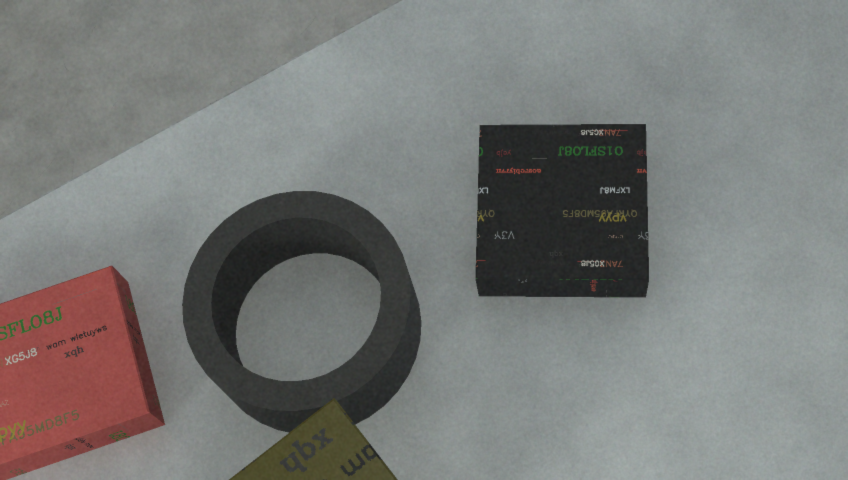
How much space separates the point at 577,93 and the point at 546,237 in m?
0.092

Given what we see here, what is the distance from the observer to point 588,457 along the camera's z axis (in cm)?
60.3

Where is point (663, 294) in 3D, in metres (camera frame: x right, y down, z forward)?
(0.112, 0.025, 0.626)

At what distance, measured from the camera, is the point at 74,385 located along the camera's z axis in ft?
2.003

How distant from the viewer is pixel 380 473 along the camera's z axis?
432 mm

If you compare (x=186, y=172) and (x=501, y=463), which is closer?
(x=501, y=463)

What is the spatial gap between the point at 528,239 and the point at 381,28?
0.493ft

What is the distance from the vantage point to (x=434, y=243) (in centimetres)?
64.6

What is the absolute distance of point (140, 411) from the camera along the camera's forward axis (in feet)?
1.978

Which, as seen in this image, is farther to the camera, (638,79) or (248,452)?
(638,79)

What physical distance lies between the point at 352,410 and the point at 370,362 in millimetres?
31

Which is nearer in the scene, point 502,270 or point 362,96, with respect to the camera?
point 502,270

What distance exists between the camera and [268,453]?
0.438 meters

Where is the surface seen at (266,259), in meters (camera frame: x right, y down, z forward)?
(-0.075, 0.009, 0.637)

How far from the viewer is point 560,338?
0.623 m

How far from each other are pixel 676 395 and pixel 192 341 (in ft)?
0.719

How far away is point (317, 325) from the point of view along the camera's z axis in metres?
0.637
